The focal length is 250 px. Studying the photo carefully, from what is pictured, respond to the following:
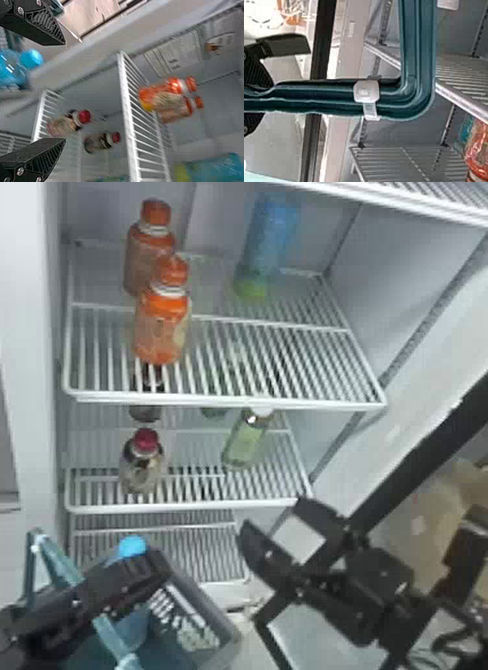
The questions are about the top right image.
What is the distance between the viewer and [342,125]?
2.116ft

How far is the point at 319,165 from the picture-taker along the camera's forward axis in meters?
0.68

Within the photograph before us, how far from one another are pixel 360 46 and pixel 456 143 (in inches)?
17.52

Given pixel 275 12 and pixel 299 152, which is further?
pixel 299 152

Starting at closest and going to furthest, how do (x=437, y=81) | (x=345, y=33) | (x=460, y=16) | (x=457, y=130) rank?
(x=437, y=81) → (x=345, y=33) → (x=460, y=16) → (x=457, y=130)

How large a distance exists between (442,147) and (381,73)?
13.14 inches

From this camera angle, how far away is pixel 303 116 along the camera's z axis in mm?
646

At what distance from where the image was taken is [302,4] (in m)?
0.57

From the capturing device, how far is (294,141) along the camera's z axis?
67.2 cm

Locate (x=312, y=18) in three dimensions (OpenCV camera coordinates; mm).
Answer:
(-129, -174, 584)

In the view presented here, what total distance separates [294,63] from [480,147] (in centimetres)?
47.2

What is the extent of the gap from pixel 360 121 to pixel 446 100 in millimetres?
267

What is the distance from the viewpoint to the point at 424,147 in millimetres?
767

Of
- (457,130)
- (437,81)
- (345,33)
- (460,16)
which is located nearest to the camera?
(437,81)

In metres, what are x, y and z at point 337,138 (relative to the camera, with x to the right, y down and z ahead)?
(-0.077, 0.128, 0.653)

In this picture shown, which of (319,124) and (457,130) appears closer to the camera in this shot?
(319,124)

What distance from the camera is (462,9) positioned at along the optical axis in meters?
0.64

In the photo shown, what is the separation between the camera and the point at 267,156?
69.0 cm

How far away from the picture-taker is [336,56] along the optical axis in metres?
0.59

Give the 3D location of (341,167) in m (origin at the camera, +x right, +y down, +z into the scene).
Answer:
(-0.072, 0.219, 0.687)

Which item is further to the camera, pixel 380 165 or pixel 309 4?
pixel 380 165

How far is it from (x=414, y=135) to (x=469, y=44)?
29.6cm

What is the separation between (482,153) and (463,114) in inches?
19.06
